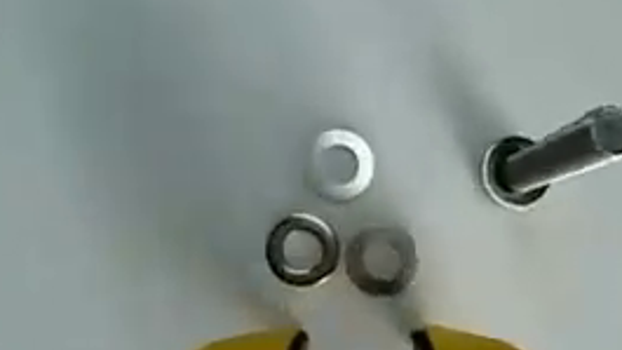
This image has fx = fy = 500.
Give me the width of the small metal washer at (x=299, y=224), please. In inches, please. ~0.8 inches
